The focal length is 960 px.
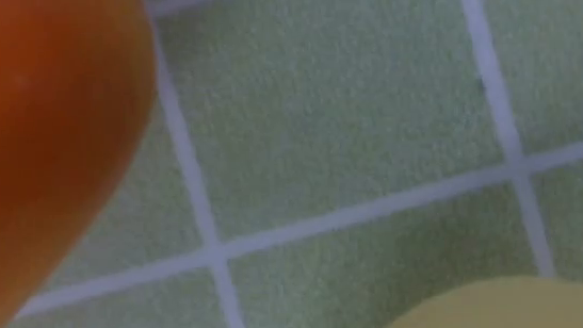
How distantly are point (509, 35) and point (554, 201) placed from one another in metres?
0.026

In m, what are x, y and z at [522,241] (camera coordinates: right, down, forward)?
(0.035, 0.012, 0.150)

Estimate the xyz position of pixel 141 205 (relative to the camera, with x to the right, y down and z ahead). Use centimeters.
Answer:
(-2.4, 0.7, 15.5)

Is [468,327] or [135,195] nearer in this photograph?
[468,327]

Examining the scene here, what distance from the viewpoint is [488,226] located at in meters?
0.151

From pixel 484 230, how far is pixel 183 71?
0.053 m

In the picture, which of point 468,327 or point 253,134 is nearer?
point 468,327

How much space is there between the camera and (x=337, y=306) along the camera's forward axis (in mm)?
152

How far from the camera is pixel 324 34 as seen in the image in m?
0.153

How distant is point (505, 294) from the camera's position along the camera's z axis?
0.126 metres

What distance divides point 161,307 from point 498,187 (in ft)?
0.184

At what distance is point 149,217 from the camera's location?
15.5 cm

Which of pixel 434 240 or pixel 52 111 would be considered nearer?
pixel 52 111

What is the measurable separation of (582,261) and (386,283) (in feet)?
0.097

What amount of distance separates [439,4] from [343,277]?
0.044 m

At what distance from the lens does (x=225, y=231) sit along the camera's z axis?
0.154 m

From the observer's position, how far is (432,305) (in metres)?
0.129

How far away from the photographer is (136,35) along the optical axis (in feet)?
0.411

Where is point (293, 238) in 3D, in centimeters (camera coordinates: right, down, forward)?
(0.0, 1.2, 15.3)

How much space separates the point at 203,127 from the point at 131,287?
28mm

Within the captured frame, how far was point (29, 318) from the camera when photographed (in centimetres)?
15.6
